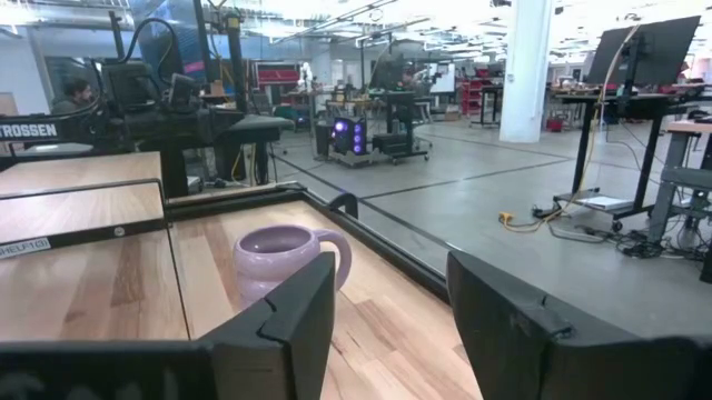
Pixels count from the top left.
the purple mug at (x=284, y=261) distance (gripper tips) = 24.0cm
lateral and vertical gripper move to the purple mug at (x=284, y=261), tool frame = left by 7.8cm, down by 11.4cm
